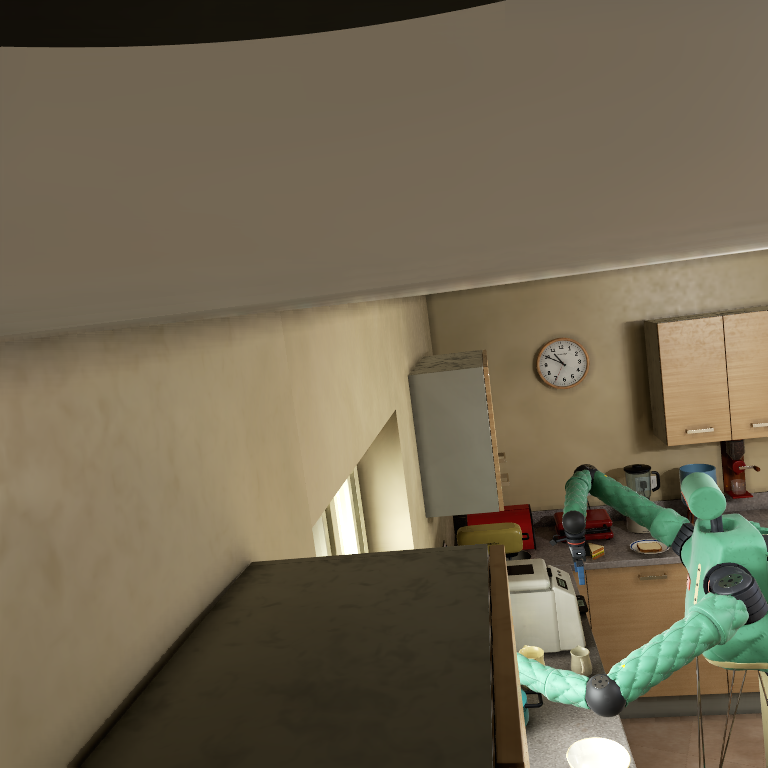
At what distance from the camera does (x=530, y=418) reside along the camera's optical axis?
4210mm

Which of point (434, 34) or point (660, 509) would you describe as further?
point (660, 509)

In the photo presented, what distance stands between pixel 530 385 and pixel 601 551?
1031 millimetres

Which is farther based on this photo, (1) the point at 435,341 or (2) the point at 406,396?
(1) the point at 435,341

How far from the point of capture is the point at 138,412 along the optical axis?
0.657 meters

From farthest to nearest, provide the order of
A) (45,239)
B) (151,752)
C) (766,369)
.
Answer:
(766,369) → (151,752) → (45,239)

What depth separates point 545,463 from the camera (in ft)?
13.890

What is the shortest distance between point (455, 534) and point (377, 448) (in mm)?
2122

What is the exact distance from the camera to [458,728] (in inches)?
19.52

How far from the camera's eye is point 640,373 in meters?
4.090

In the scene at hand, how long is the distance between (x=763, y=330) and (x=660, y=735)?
7.103 ft

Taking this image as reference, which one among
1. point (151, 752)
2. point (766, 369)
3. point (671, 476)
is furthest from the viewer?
point (671, 476)

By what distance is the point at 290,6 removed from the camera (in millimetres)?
365

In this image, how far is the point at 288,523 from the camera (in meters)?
1.069

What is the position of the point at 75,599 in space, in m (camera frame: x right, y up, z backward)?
(-0.233, -0.163, -0.531)

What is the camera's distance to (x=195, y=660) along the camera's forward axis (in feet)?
2.128

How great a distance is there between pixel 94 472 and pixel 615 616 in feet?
11.883

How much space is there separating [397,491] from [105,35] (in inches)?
83.56

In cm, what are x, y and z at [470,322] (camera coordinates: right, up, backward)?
(51.4, 36.5, -418.2)

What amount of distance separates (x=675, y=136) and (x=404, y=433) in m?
2.496

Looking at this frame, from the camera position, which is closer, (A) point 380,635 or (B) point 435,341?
(A) point 380,635

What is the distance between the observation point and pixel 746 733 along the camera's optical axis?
3.564 meters

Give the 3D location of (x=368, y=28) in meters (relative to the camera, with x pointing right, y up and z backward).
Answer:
(0.000, 0.009, -0.018)
